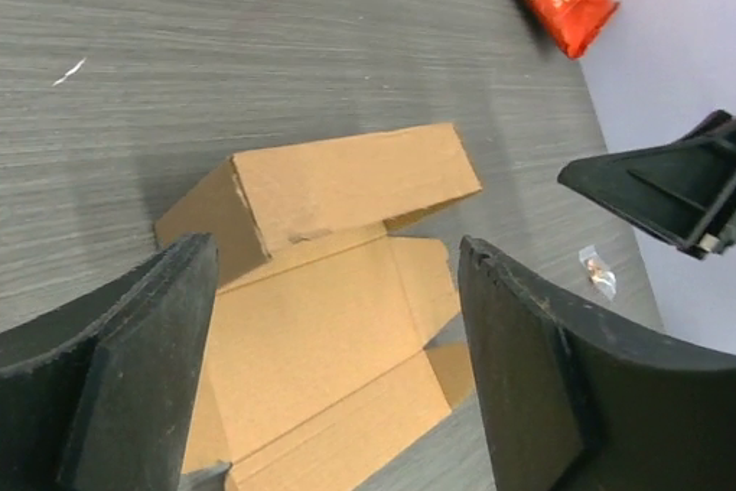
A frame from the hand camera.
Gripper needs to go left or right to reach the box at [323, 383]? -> Left
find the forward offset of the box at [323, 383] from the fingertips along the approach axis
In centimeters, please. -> 4.8 centimetres
